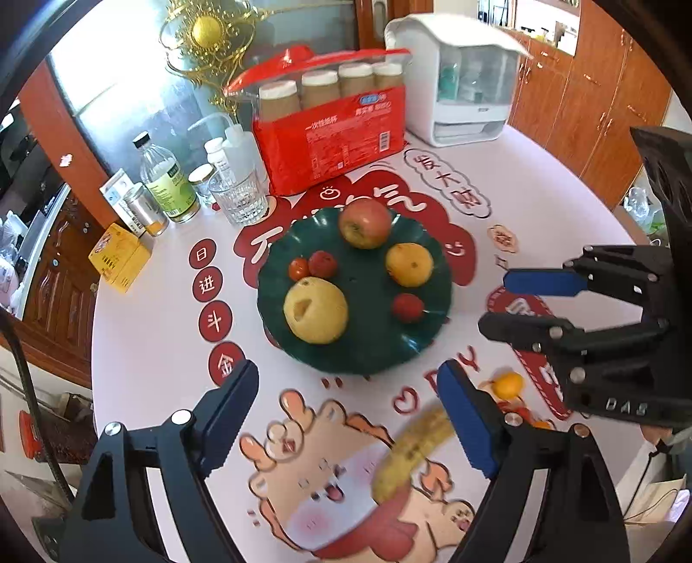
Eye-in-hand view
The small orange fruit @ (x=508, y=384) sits 23.6 cm from the camera.
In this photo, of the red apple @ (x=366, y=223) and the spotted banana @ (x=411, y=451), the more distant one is the red apple.
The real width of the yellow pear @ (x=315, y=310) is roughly 6.9 cm.
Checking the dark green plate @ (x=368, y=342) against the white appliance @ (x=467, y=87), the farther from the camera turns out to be the white appliance.
